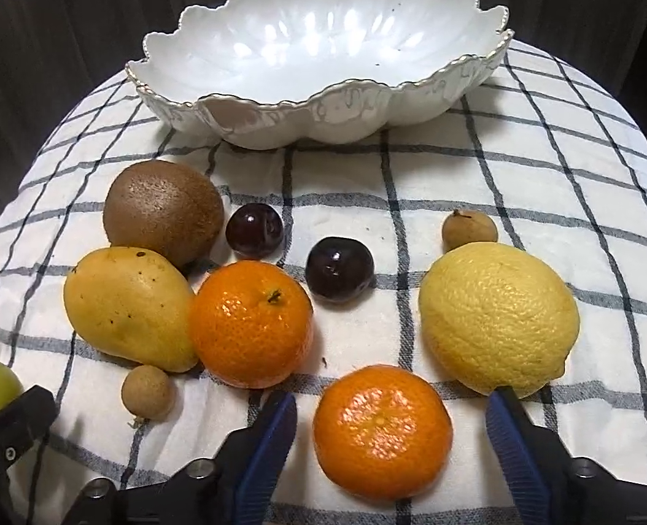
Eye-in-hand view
Operator: The mango at column 127, row 308 and the lemon at column 499, row 317: distance? Tell me briefly.
Robot: My estimate is 13.6 cm.
Operator: Could you check if the lemon at column 499, row 317 is closer to the camera than 6 cm? Reply YES or NO.
Robot: NO
Operator: Please report the distance between the lens and the mango at column 127, row 308. Tell me briefly.
Robot: Depth: 13.7 cm.
Operator: Any idea how far the white scalloped bowl at column 324, row 108 is from the surface at column 276, row 164? Tell me briefly.
Robot: Best guess: 7.0 cm.
Operator: Farther one, the white scalloped bowl at column 324, row 108 or the surface at column 223, row 147? Tell me briefly.
Robot: Probably the surface at column 223, row 147.
Operator: What's the distance from my viewpoint to the kiwi at column 162, row 213? Tell me briefly.
Robot: Estimated at 16.1 cm.
Operator: The surface at column 99, row 434 closer than the surface at column 447, row 191? Reply YES or NO.
Robot: YES
